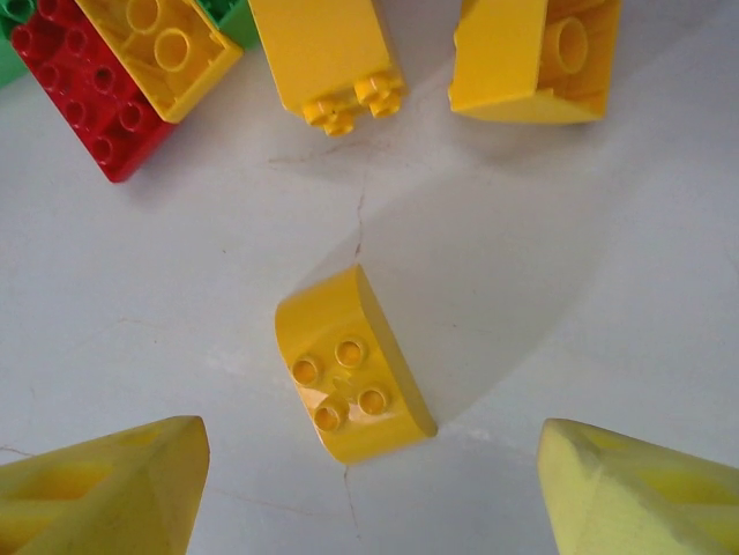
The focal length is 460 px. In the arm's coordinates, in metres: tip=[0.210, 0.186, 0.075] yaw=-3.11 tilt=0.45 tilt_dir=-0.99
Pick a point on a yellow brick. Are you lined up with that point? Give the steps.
Yellow brick: at (331, 60)
Spot straight below the gripper: (412, 370)
Offset right in the image ≈ -0.019 m
Offset up in the image ≈ 0.088 m
Image right, in the arm's axes = (cos(yaw), sin(yaw)) = (cos(-3.11), sin(-3.11)) = (-1.000, -0.032)
Image up, in the arm's axes = (-sin(yaw), cos(yaw)) = (0.032, -1.000)
Move = offset right × image right + offset up × image up = -0.019 × (-1.000, -0.032) + 0.088 × (0.032, -1.000) = (0.022, -0.087) m
Target = tip + move = (0.210, 0.186) + (0.022, -0.087) = (0.232, 0.099) m
Length of the move = √(0.022² + (-0.087)²) = 0.090 m
Lined up (within 0.02 m)? 0.090 ≥ 0.02, so no
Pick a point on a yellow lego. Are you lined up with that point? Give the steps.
Yellow lego: at (358, 390)
Spot straight below the gripper: (412, 370)
Offset right in the image ≈ -0.015 m
Offset up in the image ≈ -0.005 m
Image right, in the arm's axes = (cos(yaw), sin(yaw)) = (cos(-3.11), sin(-3.11)) = (-1.000, -0.032)
Image up, in the arm's axes = (-sin(yaw), cos(yaw)) = (0.032, -1.000)
Move = offset right × image right + offset up × image up = -0.015 × (-1.000, -0.032) + (-0.005) × (0.032, -1.000) = (0.015, 0.005) m
Target = tip + move = (0.210, 0.186) + (0.015, 0.005) = (0.225, 0.191) m
Length of the move = √(0.015² + 0.005²) = 0.016 m
Lined up (within 0.02 m)? 0.016 < 0.02, so yes
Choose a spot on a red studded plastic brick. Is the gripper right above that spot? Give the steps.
Red studded plastic brick: at (98, 98)
Spot straight below the gripper: (412, 370)
Offset right in the image ≈ -0.106 m
Offset up in the image ≈ 0.087 m
Image right, in the arm's axes = (cos(yaw), sin(yaw)) = (cos(-3.11), sin(-3.11)) = (-1.000, -0.032)
Image up, in the arm's axes = (-sin(yaw), cos(yaw)) = (0.032, -1.000)
Move = offset right × image right + offset up × image up = -0.106 × (-1.000, -0.032) + 0.087 × (0.032, -1.000) = (0.109, -0.084) m
Target = tip + move = (0.210, 0.186) + (0.109, -0.084) = (0.319, 0.102) m
Length of the move = √(0.109² + (-0.084)²) = 0.138 m
Lined up (within 0.02 m)? 0.138 ≥ 0.02, so no
